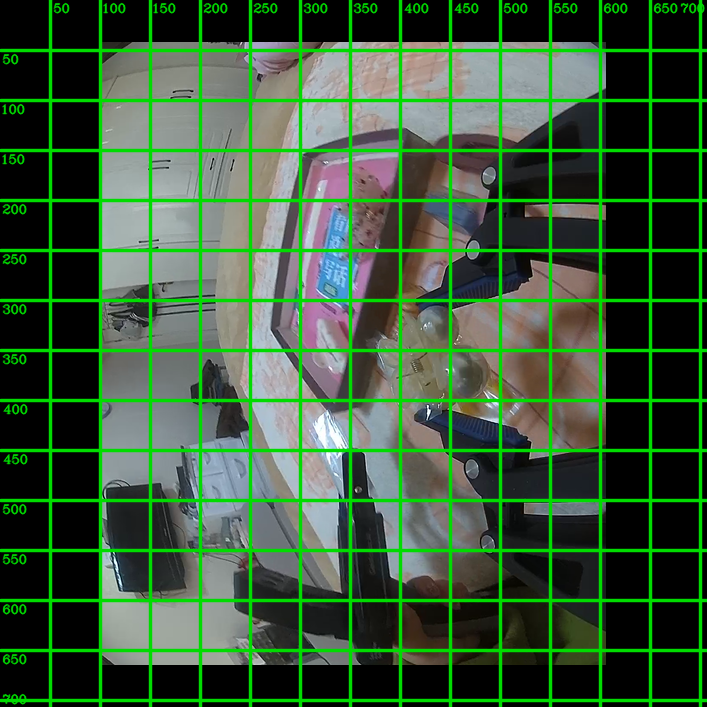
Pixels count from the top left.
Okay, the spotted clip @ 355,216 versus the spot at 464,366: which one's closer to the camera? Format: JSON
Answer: {"result": "spot at 464,366"}
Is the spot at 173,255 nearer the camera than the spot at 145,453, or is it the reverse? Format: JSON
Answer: {"result": "spot at 145,453"}
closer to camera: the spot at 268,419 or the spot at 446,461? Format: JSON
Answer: {"result": "spot at 446,461"}
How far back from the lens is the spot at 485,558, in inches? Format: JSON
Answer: {"result_in": 6.3}
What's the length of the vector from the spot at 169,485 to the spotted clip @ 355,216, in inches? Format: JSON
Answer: {"result_in": 81.3}
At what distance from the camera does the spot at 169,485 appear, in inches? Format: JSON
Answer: {"result_in": 53.8}
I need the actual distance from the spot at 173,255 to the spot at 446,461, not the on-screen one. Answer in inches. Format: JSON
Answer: {"result_in": 108.4}
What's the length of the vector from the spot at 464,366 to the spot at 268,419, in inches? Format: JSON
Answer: {"result_in": 23.5}
